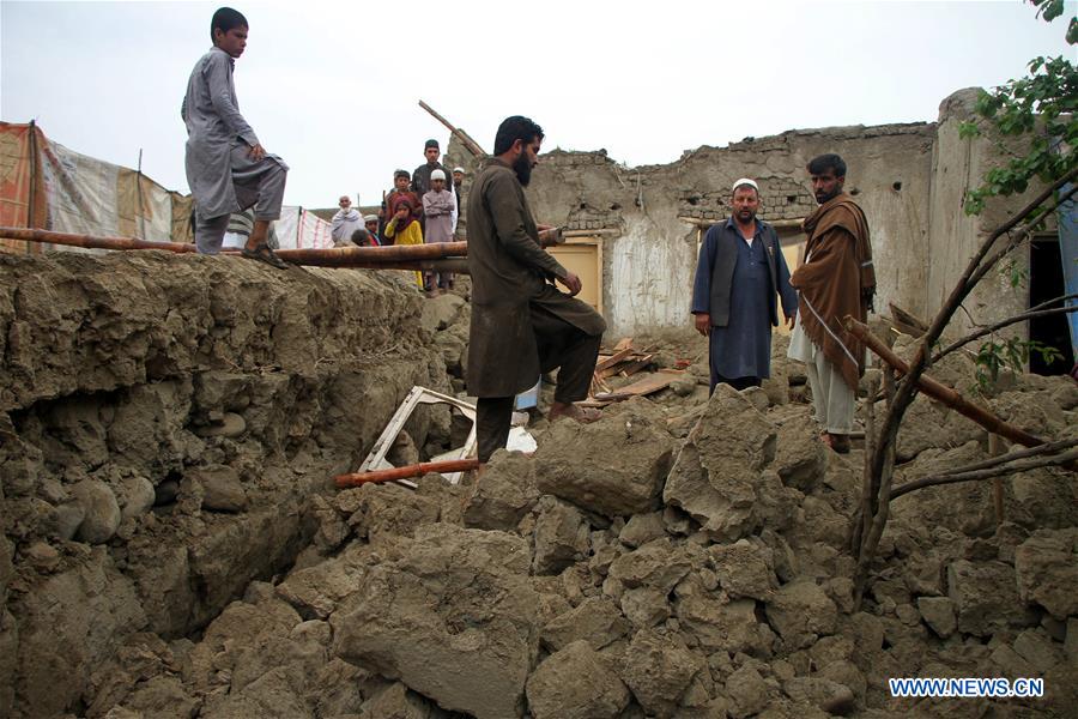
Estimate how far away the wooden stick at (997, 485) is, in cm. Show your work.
Edges: (994, 434), (1000, 524)
Physical size ≈ 36.8 cm
Size in the image = √((1000 - 994)² + (524 - 434)²) = 90 px
Focal length ≈ 810 px
Distance = focal length × physical size / size in the image = 810 × 36.8 / 90 = 331.2 cm
